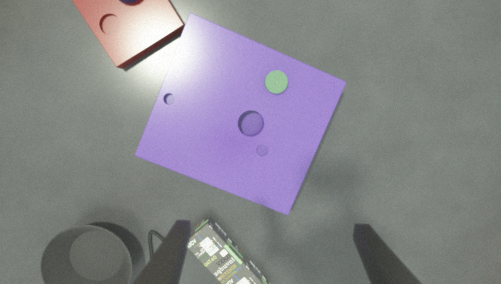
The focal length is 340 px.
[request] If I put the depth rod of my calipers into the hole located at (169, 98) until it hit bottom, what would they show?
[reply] about 0.8 centimetres
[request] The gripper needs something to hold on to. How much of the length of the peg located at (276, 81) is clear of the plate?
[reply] about 0.8 centimetres
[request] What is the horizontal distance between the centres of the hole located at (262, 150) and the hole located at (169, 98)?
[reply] about 9.6 centimetres
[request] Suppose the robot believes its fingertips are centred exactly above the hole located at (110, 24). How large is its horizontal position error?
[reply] about 17.7 centimetres
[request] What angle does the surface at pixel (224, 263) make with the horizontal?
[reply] about 0°
